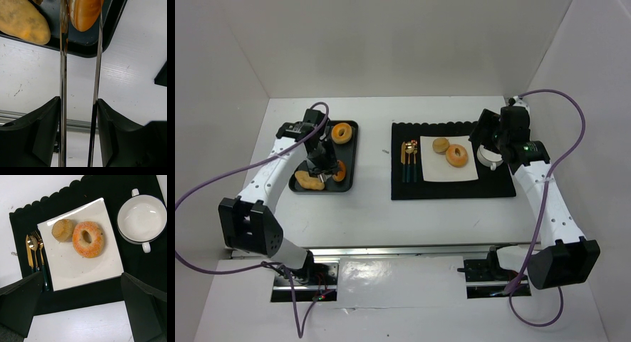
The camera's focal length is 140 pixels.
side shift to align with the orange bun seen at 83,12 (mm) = right 5
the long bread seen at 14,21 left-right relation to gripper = left
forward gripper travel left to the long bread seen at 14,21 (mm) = 108
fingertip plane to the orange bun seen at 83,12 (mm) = 112
